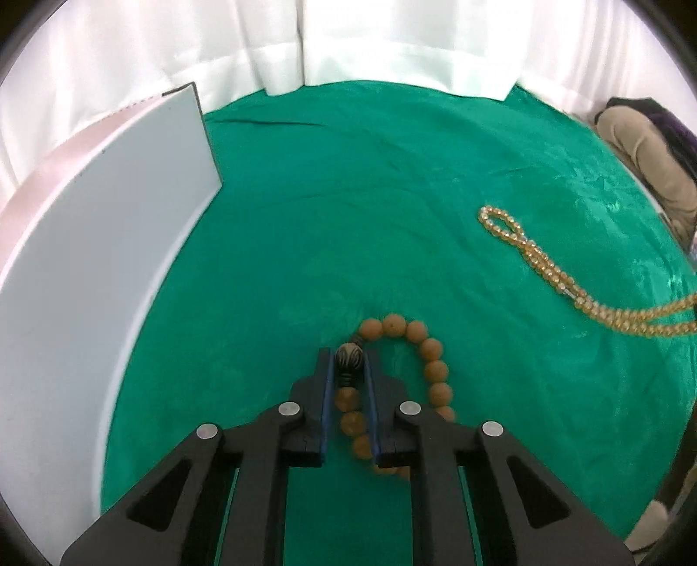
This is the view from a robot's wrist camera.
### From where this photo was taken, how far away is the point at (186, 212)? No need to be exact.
17 centimetres

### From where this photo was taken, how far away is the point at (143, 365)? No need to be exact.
12 centimetres

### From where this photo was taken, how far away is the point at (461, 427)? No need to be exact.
7 centimetres

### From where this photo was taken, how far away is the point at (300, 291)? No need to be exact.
15 centimetres

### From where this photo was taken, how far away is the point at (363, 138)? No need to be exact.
24 centimetres

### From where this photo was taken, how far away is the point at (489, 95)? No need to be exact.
37 centimetres

